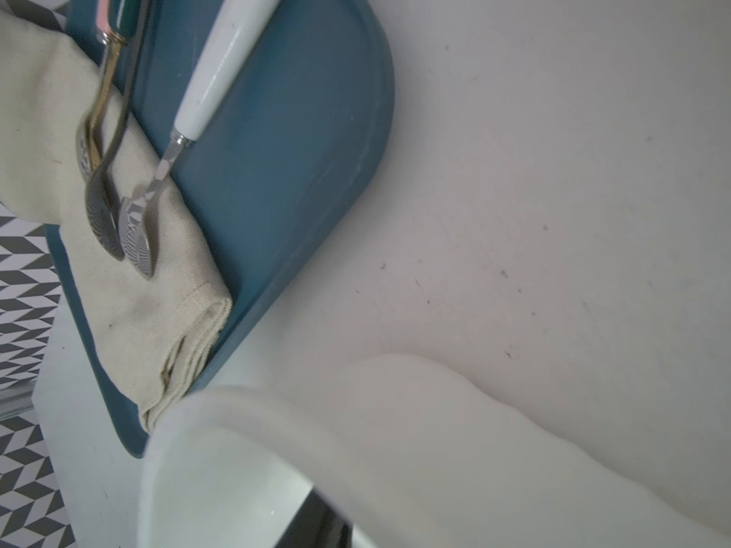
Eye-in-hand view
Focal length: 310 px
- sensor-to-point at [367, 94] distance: 102 millimeters
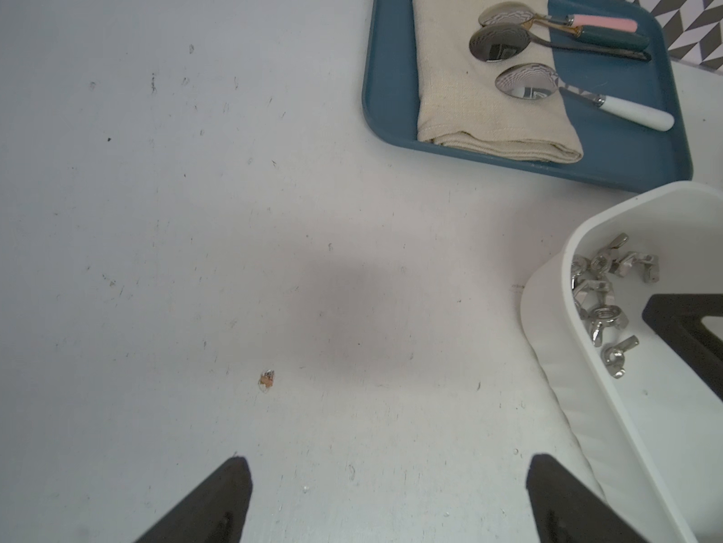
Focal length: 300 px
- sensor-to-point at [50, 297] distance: 194 millimeters
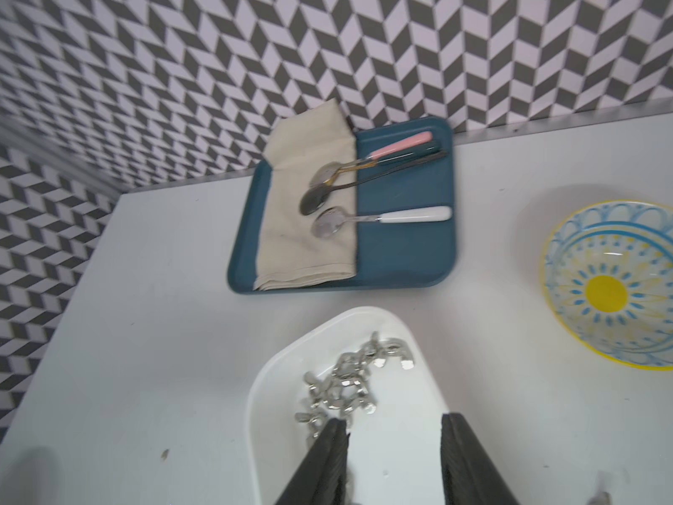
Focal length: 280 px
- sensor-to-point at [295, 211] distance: 385 millimeters
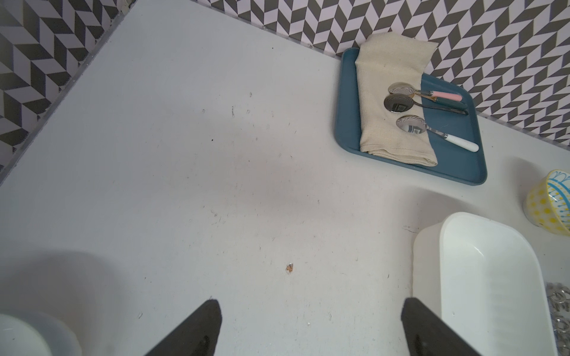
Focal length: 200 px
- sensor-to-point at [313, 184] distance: 311 millimeters
